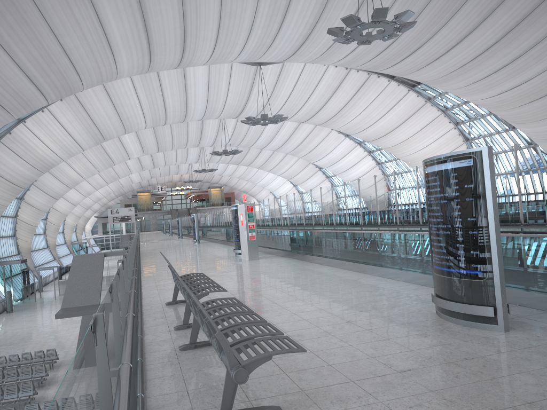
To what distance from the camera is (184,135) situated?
60.8 metres

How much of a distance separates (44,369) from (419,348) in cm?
1982

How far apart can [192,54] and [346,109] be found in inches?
885

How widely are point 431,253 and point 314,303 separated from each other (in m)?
2.09

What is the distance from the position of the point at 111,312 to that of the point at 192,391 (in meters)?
1.68

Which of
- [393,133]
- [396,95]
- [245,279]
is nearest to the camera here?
[245,279]

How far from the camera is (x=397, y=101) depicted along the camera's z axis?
151ft

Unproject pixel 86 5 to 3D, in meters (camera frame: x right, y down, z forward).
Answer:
(-8.57, -9.13, 21.69)

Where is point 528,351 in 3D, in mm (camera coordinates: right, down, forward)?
(2212, 1272, 4108)

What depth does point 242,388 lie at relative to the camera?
379 cm

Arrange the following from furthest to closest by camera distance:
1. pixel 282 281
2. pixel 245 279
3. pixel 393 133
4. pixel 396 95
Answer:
pixel 393 133 > pixel 396 95 > pixel 245 279 > pixel 282 281

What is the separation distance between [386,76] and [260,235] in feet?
98.7

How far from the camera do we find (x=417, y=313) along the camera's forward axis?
5868mm

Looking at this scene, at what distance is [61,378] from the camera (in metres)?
20.7

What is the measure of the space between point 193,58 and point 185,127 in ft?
99.7

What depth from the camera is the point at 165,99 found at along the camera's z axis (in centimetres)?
4141

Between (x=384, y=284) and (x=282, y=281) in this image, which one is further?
(x=282, y=281)

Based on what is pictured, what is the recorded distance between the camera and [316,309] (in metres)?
6.63

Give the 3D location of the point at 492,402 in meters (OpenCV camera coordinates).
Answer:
(1.46, 1.31, 3.15)

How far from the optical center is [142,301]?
28.0 feet

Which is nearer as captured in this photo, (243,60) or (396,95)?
(243,60)

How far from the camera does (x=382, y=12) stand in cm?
1952

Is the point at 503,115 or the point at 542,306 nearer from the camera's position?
the point at 542,306
